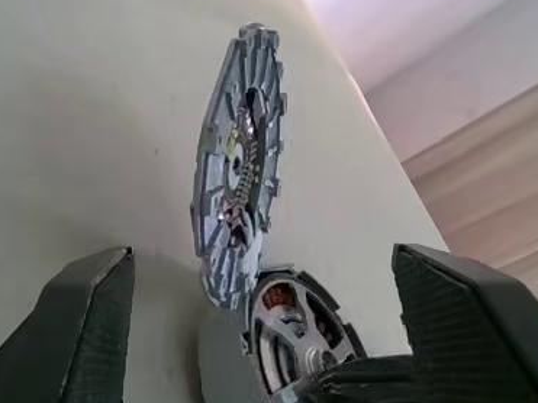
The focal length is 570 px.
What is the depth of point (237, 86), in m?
0.170
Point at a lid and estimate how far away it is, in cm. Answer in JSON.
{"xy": [254, 103], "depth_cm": 20.3}
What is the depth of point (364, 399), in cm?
20.0
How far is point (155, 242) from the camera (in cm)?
24.1
